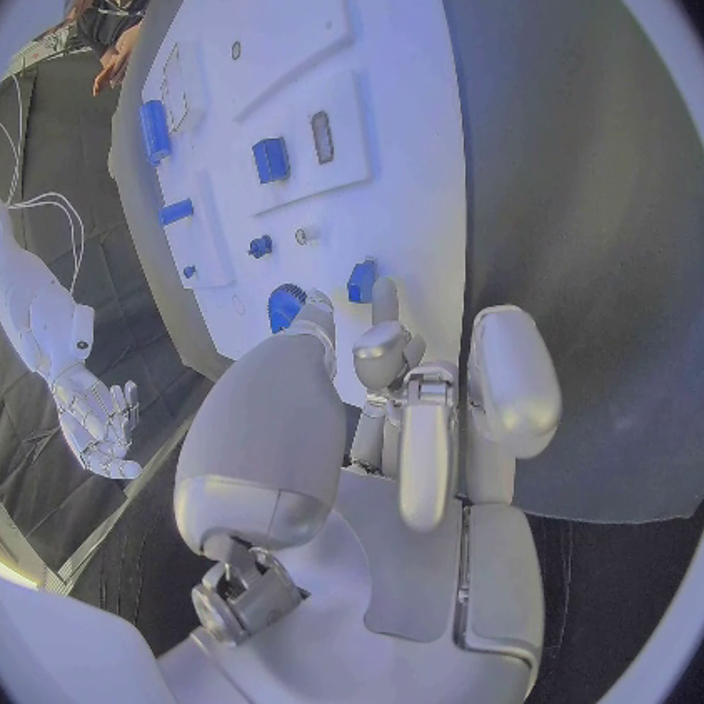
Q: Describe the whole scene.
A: A grey robotic hand fills the lower part of the view, over a white table with blue parts and pale boards on it. A second, white robot hand hangs at the left above dark fabric. Part of a person, including a hand, is visible at the top left.
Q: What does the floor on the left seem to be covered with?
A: Dark, creased fabric
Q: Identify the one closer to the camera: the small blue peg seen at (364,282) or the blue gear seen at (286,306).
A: the small blue peg
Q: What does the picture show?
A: A robot hand reaches over a white table holding several blue parts and pale boards.
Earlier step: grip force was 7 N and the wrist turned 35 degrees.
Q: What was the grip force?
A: The grip force was 7 N.
